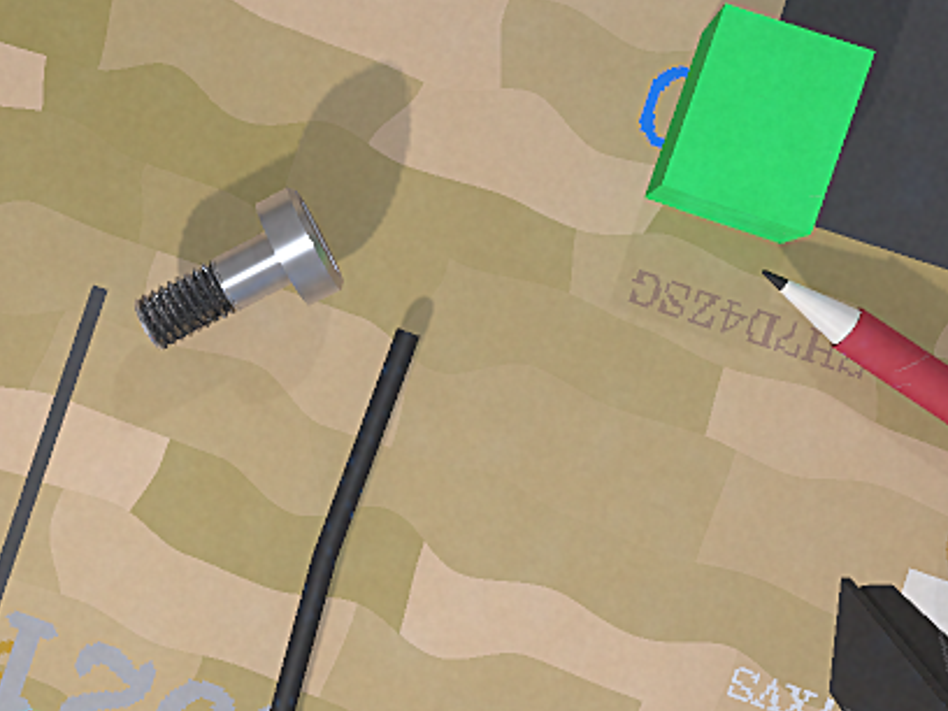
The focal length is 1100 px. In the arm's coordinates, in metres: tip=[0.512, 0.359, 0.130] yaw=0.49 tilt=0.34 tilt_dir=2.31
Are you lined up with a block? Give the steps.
Block: at (758, 124)
Spot straight below the gripper: (410, 500)
Error right in the picture ≈ 0.068 m
Error up in the picture ≈ 0.072 m
Picture right, in the arm's axes = (cos(yaw), sin(yaw)) = (cos(0.49), sin(0.49)) = (0.882, 0.471)
Picture up, in the arm's axes = (-sin(yaw), cos(yaw)) = (-0.471, 0.882)
Move = error right × picture right + error up × picture up = 0.068 × (0.882, 0.471) + 0.072 × (-0.471, 0.882) = (0.026, 0.096) m
Target = tip + move = (0.512, 0.359) + (0.026, 0.096) = (0.538, 0.455) m
Distance to move = √(0.026² + 0.096²) = 0.099 m
Lined up (within 0.02 m)? 0.099 ≥ 0.02, so no
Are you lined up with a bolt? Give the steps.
Bolt: at (245, 273)
Spot straight below the gripper: (410, 500)
Error right in the picture ≈ -0.030 m
Error up in the picture ≈ 0.046 m
Picture right, in the arm's axes = (cos(yaw), sin(yaw)) = (cos(0.49), sin(0.49)) = (0.882, 0.471)
Picture up, in the arm's axes = (-sin(yaw), cos(yaw)) = (-0.471, 0.882)
Move = error right × picture right + error up × picture up = -0.030 × (0.882, 0.471) + 0.046 × (-0.471, 0.882) = (-0.048, 0.026) m
Target = tip + move = (0.512, 0.359) + (-0.048, 0.026) = (0.464, 0.385) m
Distance to move = √((-0.048)² + 0.026²) = 0.055 m
Lined up (within 0.02 m)? 0.055 ≥ 0.02, so no
